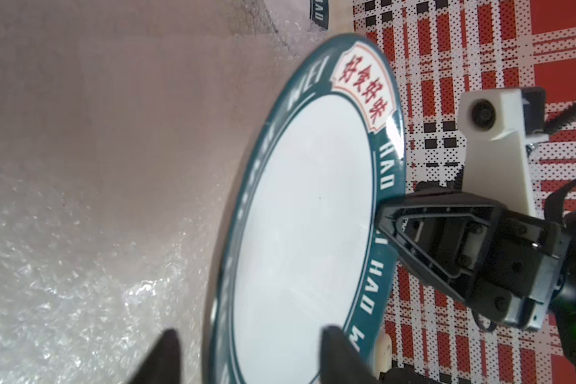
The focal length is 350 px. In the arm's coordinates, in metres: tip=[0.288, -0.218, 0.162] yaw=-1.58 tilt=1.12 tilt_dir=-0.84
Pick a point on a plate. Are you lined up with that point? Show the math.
Plate: at (301, 246)
Going straight down, the gripper lands at: (6, 290)
Gap right in the picture ≈ 0.085 m
Gap up in the picture ≈ 0.020 m
Picture right, in the arm's axes = (cos(yaw), sin(yaw)) = (cos(-1.58), sin(-1.58)) = (-0.009, -1.000)
Picture up, in the arm's axes = (-sin(yaw), cos(yaw)) = (1.000, -0.009)
Move = gap right · picture right + gap up · picture up = 0.085 · (-0.009, -1.000) + 0.020 · (1.000, -0.009) = (0.019, -0.085) m
Target = tip + move = (0.288, -0.218) + (0.019, -0.085) = (0.307, -0.303) m
Length of the move = √(0.019² + (-0.085)²) = 0.087 m
Lined up (within 0.02 m)? 0.087 ≥ 0.02, so no
